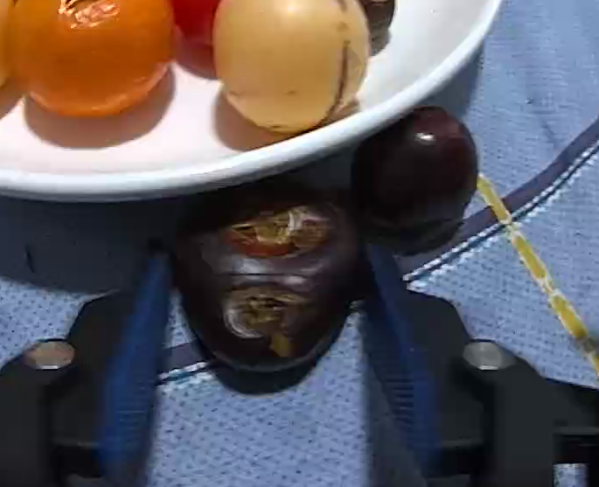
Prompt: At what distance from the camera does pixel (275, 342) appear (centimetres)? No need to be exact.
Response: 11 cm.

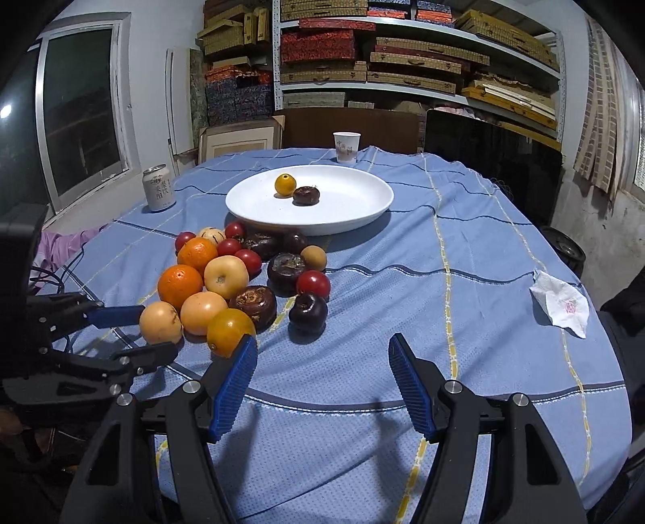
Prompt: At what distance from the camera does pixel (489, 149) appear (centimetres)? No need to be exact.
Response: 106 cm.

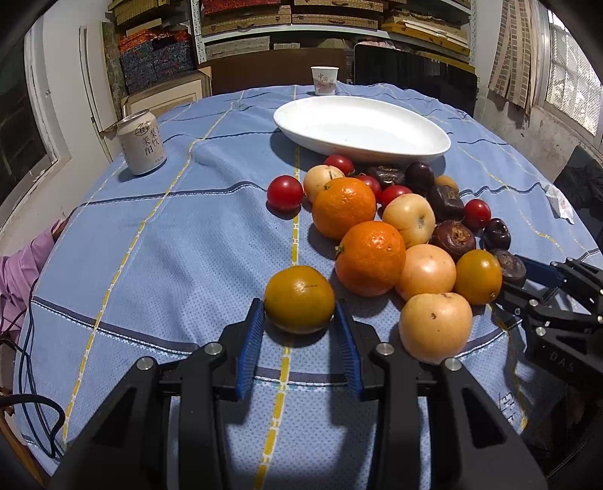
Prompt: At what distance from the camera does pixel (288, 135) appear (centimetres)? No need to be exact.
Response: 25 cm.

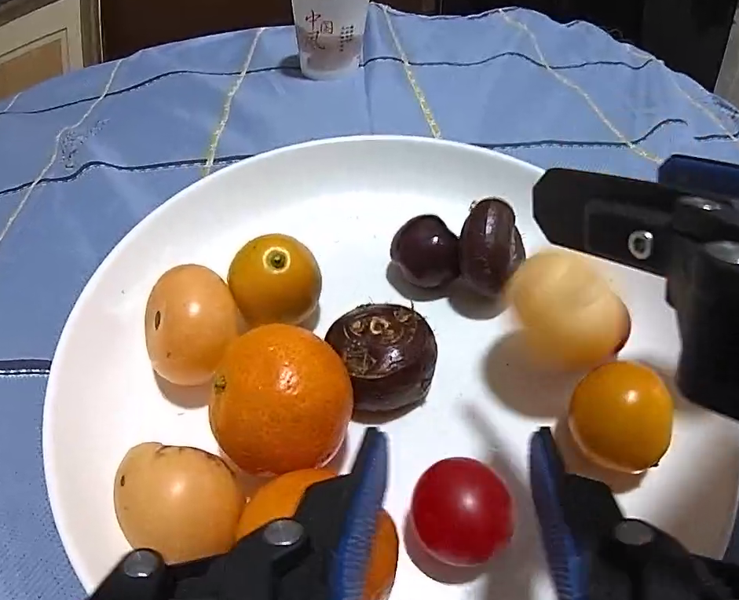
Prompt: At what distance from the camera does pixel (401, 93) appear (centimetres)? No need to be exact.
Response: 38 cm.

